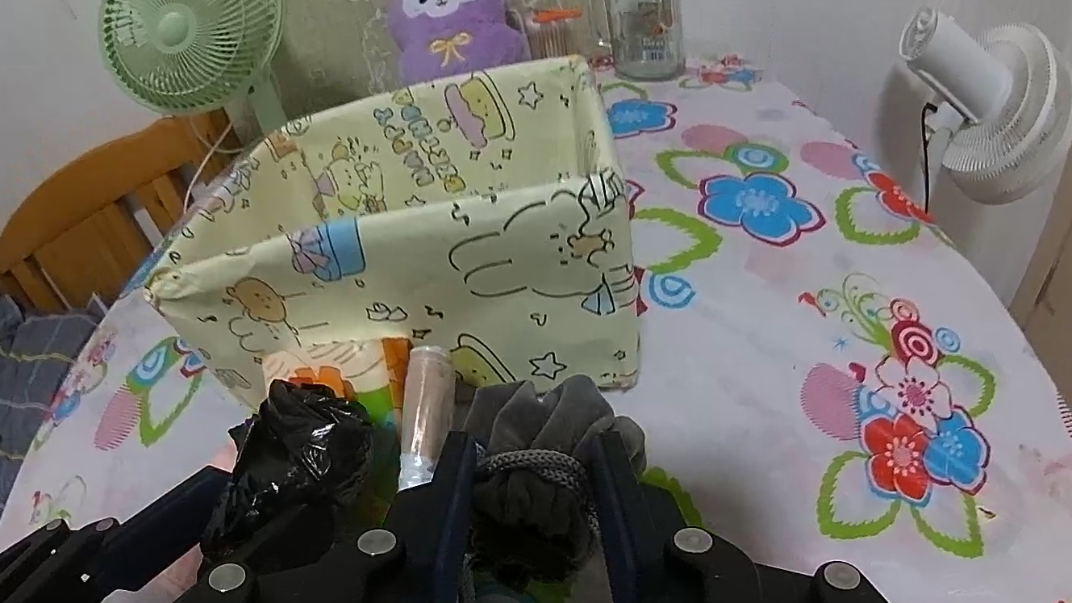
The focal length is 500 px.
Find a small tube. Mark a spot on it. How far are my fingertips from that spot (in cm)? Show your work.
Where the fingertips would meet: pixel (536, 458), depth ≈ 12.9 cm
Small tube: pixel (431, 374), depth ≈ 15.2 cm
Ahead = object depth − fingertip depth = 15.2 − 12.9 = 2.3 cm
Right of the fingertips ≈ -3.3 cm
Down from the fingertips ≈ -2.0 cm
Distance = √(ahead² + right² + down²) = √(2.3² + (-3.3)² + (-2.0)²) = 4.5 cm
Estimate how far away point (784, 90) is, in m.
0.419
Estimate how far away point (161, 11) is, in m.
0.301
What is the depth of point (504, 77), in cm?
25.1
